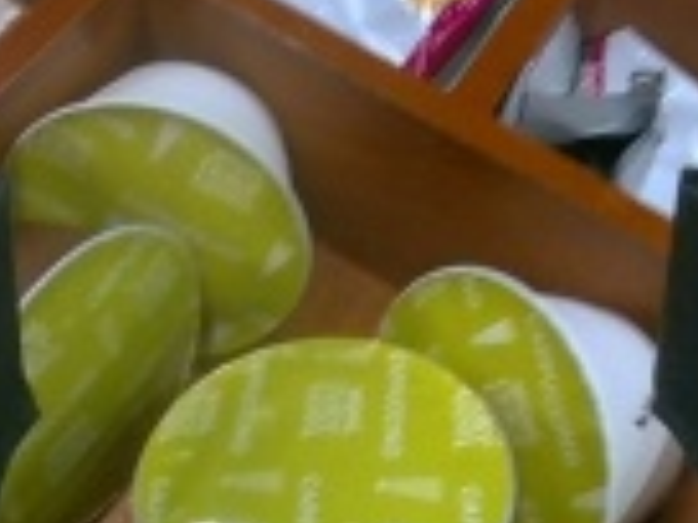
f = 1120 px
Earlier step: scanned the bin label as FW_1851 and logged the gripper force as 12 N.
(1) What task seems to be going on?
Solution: The gripper seems to be reaching into a compartment to pick up a coffee capsule.
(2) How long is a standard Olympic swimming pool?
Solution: A standard Olympic swimming pool is 50 metres long.
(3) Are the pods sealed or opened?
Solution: The pods look sealed, with their lids still on.
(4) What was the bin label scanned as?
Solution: The bin label was scanned as FW_1851.
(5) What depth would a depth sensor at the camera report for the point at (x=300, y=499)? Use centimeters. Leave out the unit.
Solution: 15.7
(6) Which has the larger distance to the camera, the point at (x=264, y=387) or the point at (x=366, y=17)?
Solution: point at (x=366, y=17)
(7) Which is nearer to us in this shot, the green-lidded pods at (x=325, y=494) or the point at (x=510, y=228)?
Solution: green-lidded pods at (x=325, y=494)
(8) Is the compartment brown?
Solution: Yes, the compartment is brown.
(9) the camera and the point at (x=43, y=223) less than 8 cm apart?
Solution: No.
